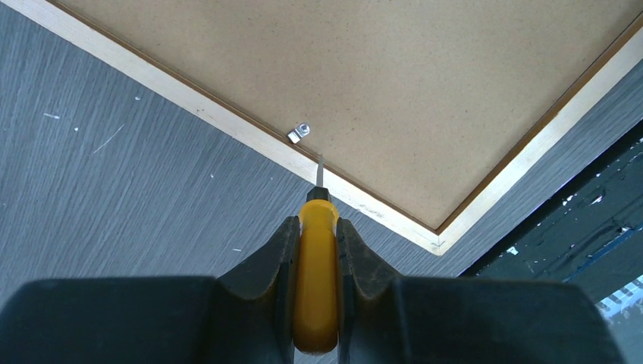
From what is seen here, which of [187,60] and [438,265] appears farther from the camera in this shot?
[438,265]

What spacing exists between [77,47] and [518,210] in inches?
13.04

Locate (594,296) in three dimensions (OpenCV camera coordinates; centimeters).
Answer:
(23.5, 9.7, 27.9)

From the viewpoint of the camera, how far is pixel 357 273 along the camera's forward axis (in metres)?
0.082

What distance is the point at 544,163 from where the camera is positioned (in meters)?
0.232

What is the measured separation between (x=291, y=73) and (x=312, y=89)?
16 millimetres

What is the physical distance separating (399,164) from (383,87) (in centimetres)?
5.6

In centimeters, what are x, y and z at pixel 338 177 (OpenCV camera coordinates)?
(1.2, -0.4, 23.0)

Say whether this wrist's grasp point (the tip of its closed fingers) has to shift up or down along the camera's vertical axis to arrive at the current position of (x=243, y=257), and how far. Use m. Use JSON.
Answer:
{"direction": "down", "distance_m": 0.045}

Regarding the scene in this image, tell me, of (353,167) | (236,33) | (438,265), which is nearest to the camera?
(236,33)

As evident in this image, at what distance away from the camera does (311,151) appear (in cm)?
23.0

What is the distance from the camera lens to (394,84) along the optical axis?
0.211 m

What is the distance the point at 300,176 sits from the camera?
0.755 ft

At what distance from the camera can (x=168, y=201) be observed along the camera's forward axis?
260mm

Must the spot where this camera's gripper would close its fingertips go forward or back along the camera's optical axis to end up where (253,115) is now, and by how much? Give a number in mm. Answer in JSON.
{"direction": "forward", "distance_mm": 72}

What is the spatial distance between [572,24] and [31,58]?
0.342m

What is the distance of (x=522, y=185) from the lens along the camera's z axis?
0.790 feet

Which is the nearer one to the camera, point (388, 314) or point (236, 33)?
point (388, 314)

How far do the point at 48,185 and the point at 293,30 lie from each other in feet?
0.754

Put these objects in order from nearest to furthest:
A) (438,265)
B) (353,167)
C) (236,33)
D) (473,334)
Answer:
1. (473,334)
2. (236,33)
3. (353,167)
4. (438,265)

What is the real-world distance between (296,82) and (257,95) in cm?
2.8

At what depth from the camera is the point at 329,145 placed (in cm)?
22.8

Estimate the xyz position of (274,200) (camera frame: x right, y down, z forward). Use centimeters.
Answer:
(-3.6, 1.3, 25.6)

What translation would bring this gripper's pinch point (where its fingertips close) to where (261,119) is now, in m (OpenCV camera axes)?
(-0.038, -0.062, 0.073)

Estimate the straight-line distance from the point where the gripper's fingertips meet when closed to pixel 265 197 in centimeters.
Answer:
11.3

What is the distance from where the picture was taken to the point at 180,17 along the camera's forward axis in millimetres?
195
